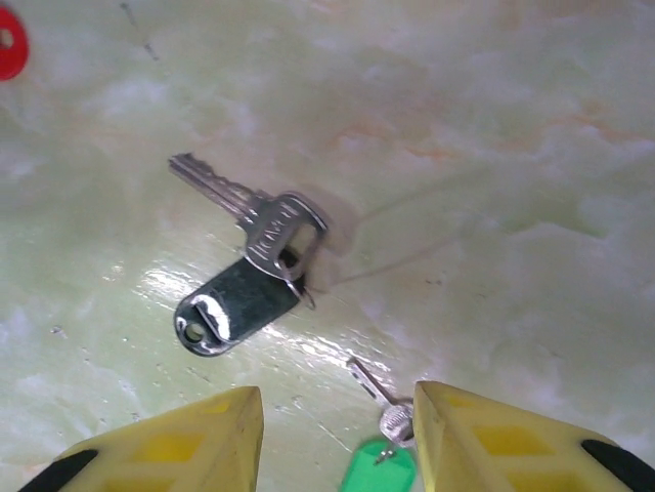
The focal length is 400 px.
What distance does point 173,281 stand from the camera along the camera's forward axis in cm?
13.1

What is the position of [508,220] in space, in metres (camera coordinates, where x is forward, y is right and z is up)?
(0.117, 0.052, 0.008)

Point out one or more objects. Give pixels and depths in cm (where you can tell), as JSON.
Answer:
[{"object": "green-tagged key", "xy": [383, 465], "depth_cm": 13.6}, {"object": "dark-tagged key", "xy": [250, 277], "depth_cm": 12.5}, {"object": "red tag", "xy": [8, 41]}]

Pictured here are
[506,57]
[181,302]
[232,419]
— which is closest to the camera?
[232,419]

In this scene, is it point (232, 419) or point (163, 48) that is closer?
point (232, 419)

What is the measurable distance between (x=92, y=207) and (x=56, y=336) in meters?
0.050

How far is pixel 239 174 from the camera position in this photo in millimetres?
122

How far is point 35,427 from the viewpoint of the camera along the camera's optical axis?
0.149 metres

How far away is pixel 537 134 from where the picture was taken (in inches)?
4.39

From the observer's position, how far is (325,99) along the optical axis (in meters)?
0.115

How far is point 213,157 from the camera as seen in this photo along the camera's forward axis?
122 mm

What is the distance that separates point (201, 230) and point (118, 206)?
0.028 m

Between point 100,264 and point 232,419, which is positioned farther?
point 100,264

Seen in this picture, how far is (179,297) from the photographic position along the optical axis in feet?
0.434

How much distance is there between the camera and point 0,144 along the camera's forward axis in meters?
0.127

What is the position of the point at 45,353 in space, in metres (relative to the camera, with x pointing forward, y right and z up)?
(0.142, -0.102, -0.038)

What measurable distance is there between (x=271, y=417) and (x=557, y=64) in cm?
14.0

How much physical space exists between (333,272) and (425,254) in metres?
0.029
